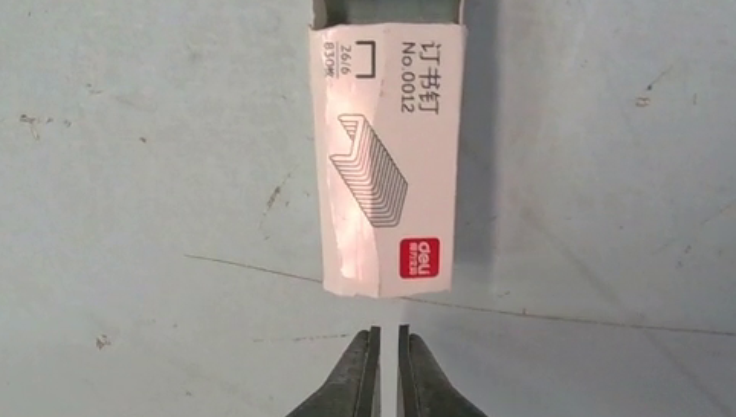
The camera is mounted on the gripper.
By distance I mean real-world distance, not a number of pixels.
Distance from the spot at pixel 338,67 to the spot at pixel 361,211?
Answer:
around 2.8cm
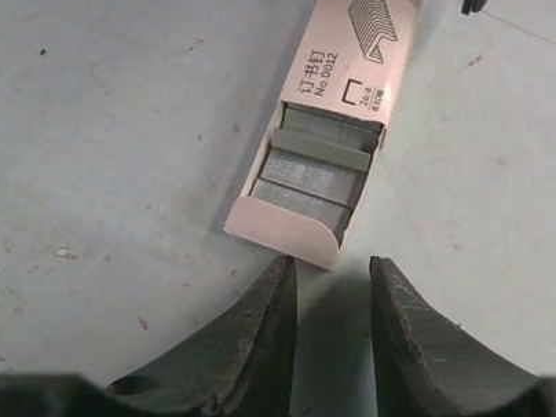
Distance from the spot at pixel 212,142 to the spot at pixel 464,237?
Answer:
around 7.6cm
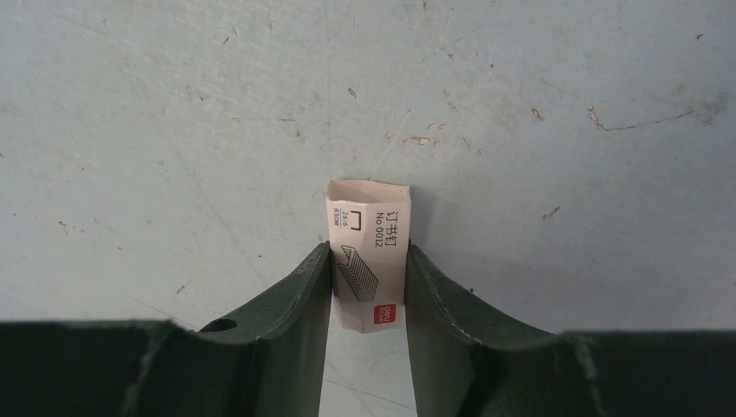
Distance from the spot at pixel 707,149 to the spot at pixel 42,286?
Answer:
around 28.9cm
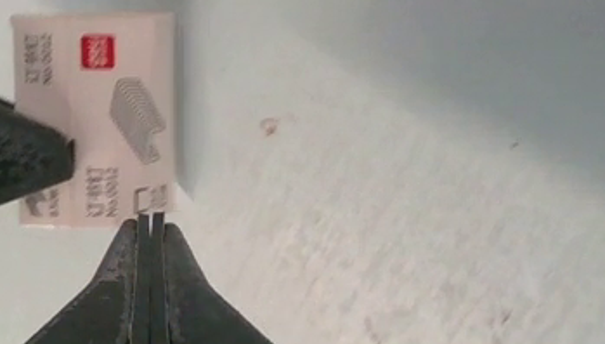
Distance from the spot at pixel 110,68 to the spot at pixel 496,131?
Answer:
around 9.2cm
